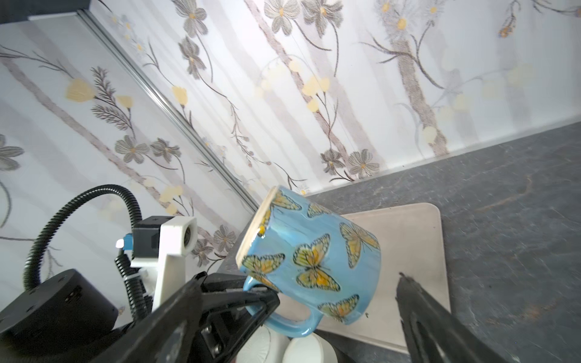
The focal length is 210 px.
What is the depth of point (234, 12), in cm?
56.6
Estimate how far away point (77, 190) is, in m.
0.61
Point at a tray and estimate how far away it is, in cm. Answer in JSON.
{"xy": [415, 245], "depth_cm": 40.0}
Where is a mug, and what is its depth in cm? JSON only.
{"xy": [313, 251], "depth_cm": 16.5}
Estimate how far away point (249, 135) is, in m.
0.80
